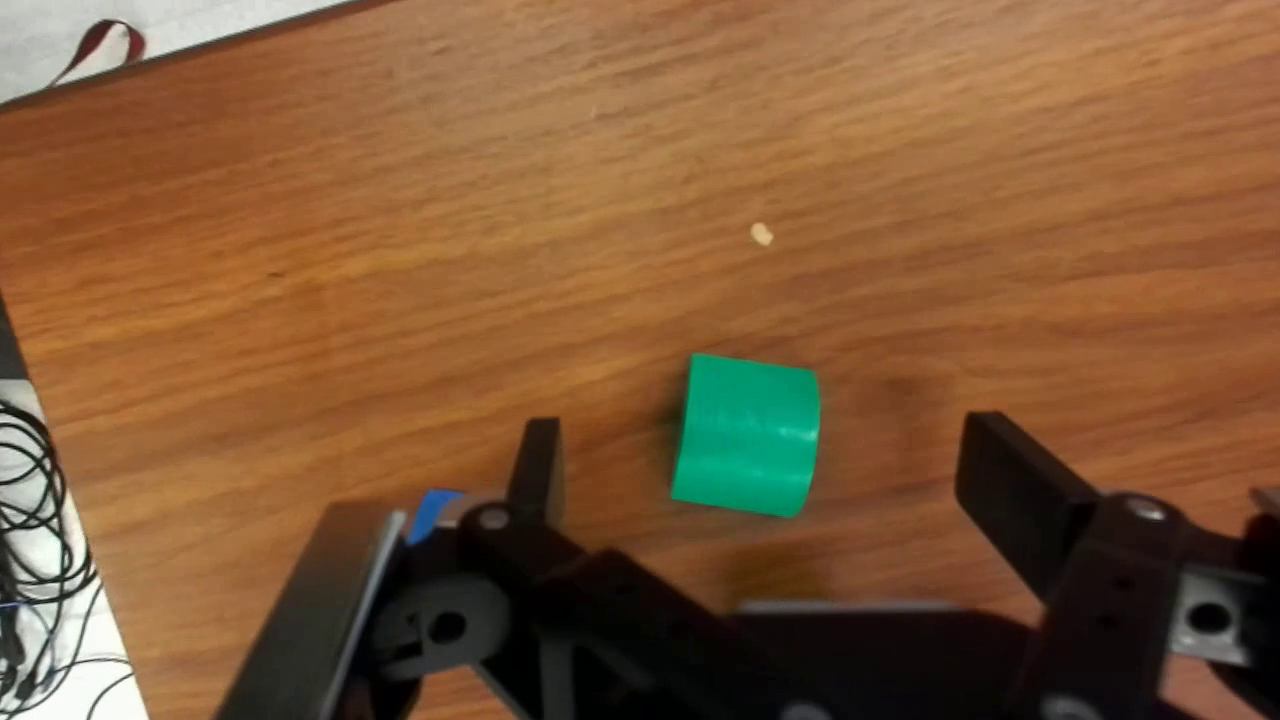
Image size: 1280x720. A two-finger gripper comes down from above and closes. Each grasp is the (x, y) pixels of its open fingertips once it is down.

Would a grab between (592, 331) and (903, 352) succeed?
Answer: No

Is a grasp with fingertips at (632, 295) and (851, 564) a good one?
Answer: Yes

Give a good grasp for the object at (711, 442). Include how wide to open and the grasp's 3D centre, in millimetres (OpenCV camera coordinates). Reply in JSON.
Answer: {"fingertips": [[636, 418], [851, 445]], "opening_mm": 54, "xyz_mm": [25, 18, 183]}

